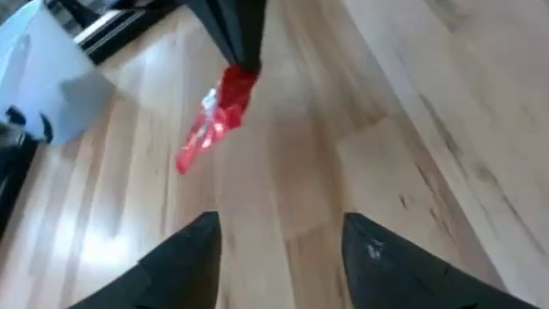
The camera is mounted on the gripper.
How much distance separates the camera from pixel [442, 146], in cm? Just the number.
20.9
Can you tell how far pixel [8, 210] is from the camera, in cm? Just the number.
43.3
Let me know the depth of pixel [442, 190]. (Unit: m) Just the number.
0.195
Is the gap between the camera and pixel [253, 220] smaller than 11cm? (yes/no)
no
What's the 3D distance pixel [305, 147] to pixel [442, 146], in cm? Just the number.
8.1
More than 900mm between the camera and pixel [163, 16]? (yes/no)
no
